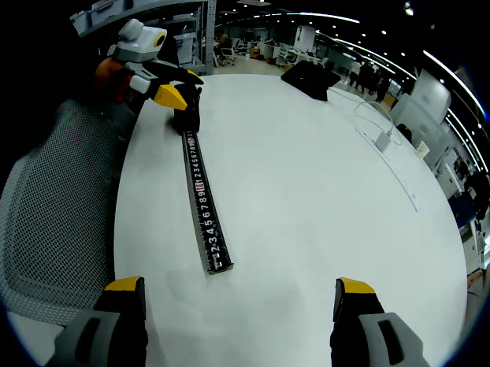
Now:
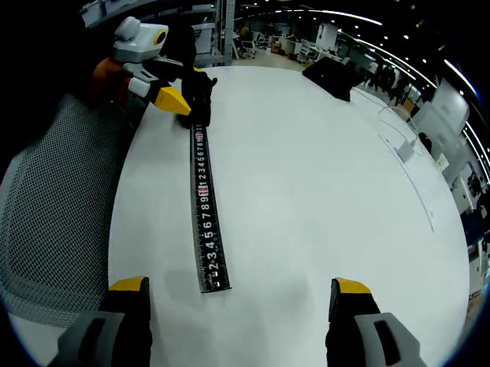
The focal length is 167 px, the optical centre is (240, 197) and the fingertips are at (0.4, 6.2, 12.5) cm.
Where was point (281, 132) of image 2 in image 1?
[265, 134]
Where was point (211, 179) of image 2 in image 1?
[206, 177]
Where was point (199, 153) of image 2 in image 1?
[193, 155]
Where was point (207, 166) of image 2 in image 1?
[201, 166]
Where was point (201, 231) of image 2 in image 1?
[201, 221]
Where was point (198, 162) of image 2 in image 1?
[193, 163]
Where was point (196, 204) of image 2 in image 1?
[195, 197]
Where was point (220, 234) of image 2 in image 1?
[219, 222]
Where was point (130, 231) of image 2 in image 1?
[131, 234]
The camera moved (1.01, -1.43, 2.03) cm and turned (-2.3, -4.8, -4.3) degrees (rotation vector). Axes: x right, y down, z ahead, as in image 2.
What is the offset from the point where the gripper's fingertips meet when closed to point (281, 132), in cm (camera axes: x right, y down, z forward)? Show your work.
Same point in image 1: (265, 134)
Lens distortion: small
Without the rotation = (265, 134) rotated by (2.3, 4.8, 4.3) degrees = (285, 128)
Disparity in x = 285 - 281 = 4 px, too small to triangulate
Depth ~ 25.3 cm
Right of the camera ~ 6.7 cm
Down from the camera ~ -10.6 cm
From the fingertips = (right, down, depth) - fingertips = (6.7, -10.6, 25.3) - (0.4, 6.2, 12.5) = (6.3, -16.8, 12.8) cm
Is that point where the fingertips would close? no
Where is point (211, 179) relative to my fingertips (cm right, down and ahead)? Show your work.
Same point in image 1: (206, 177)
Lens distortion: small
Without the rotation = (206, 177) rotated by (2.3, 4.8, 4.3) degrees = (222, 169)
Disparity in x = 222 - 211 = 11 px
Pixels from centre = 222 - 240 = -18 px
Depth = (focal length * move right - pixels from centre * move ahead) / disparity = (167 * 1.01 - (-18) * 2.03) / 11 = (168.67 - (-36.54)) / 11 = 205.21 / 11 = 18.7 cm
Right of the camera = (x - centre x) * depth / focal length = (211 - 240) * 18.7 / 167 = -3.2 cm
Down from the camera = (y - centre y) * depth / focal length = (179 - 197) * 18.7 / 167 = -2.0 cm
From the fingertips = (right, down, depth) - fingertips = (-3.2, -2.0, 18.7) - (0.4, 6.2, 12.5) = (-3.6, -8.2, 6.2) cm
Is that point where the fingertips would close? no
